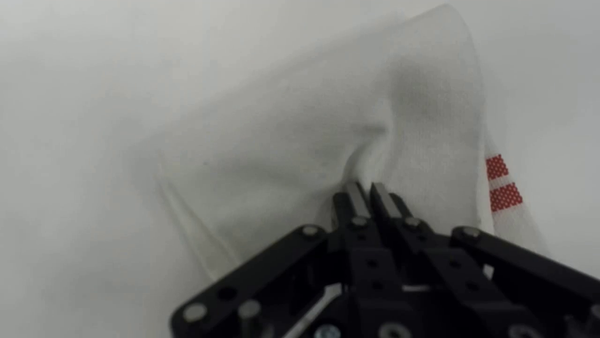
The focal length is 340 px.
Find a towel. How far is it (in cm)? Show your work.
Location: (363, 114)
Endpoints: (187, 238), (485, 131)
Size in pixels = √((485 − 187)² + (238 − 131)²) = 317 px
Real size ≈ 15.8 cm
Distance = focal length × real size ÷ size in pixels = 340 × 15.8 ÷ 317 = 16.9 cm
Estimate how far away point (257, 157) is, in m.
0.171
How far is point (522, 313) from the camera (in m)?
0.078
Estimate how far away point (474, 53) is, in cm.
16.3
